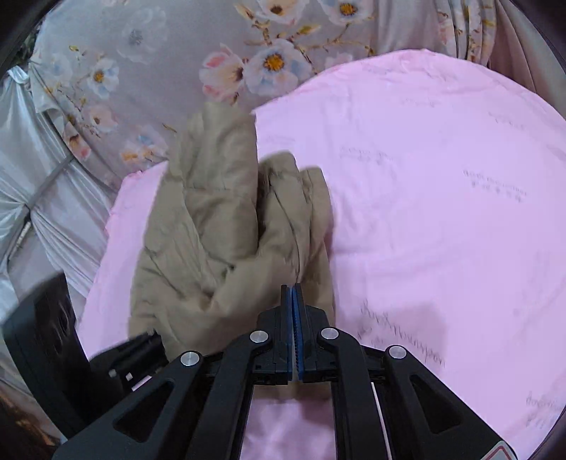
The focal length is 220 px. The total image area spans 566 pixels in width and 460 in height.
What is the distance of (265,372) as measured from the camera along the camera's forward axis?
0.203 feet

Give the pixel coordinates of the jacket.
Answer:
[211,241]

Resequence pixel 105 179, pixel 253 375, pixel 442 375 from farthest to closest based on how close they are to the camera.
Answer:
pixel 105 179
pixel 442 375
pixel 253 375

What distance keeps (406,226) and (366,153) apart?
16.2 cm

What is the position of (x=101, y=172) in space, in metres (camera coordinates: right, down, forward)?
(-0.856, -0.303, 0.719)

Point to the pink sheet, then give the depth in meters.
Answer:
(442,212), 0.195 meters

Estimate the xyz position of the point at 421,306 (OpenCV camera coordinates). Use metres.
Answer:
(0.121, 0.062, 0.158)

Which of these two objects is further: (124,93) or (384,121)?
(124,93)

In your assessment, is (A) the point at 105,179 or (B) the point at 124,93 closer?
(B) the point at 124,93

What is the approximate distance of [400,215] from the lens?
22.0 centimetres

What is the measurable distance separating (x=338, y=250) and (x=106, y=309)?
61.3cm

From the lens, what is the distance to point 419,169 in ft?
0.800

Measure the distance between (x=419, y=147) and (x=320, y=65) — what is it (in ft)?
1.695

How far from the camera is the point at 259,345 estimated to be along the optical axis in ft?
0.230

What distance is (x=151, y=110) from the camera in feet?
1.973

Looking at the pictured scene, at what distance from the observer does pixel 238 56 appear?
49.6 cm

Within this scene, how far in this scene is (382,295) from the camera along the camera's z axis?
0.600 feet

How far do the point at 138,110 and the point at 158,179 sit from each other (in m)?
0.299

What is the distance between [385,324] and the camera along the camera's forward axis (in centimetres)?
16.7
